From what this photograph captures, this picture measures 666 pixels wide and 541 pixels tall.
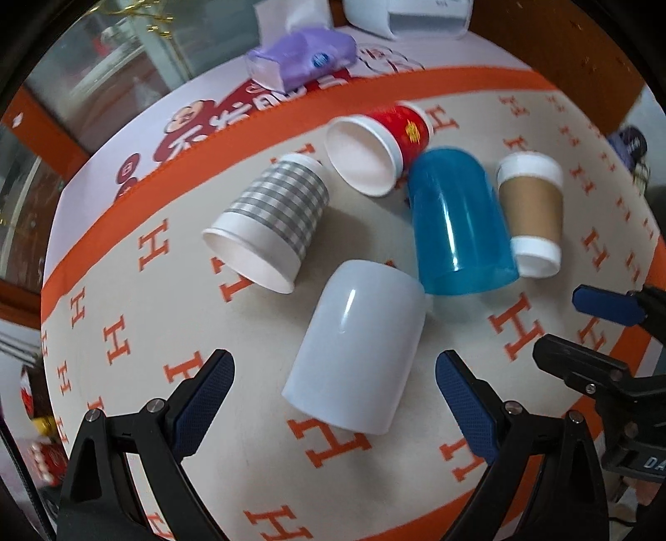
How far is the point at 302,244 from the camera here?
0.16 m

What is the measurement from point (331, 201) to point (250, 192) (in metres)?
0.08

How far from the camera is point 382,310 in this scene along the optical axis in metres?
0.13

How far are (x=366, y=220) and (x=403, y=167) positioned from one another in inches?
2.10

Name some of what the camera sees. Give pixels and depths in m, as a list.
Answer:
- pale lilac cover [217, 83]: 0.312 m

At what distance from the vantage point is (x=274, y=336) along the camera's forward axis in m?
0.18

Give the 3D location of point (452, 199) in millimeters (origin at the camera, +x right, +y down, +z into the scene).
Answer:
(75, -52, 142)

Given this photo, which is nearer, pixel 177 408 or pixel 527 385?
pixel 177 408

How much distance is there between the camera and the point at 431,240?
0.15 m

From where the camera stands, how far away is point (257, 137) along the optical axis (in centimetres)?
24.7

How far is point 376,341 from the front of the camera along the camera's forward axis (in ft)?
0.42

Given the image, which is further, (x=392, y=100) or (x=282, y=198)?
(x=392, y=100)

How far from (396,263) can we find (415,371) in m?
0.08

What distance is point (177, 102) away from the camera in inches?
12.38

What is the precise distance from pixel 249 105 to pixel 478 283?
1.120ft

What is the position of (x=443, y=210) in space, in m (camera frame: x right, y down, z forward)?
(0.069, -0.044, 0.143)

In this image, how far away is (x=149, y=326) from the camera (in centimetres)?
19.7

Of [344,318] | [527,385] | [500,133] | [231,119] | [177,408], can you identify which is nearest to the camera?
[177,408]
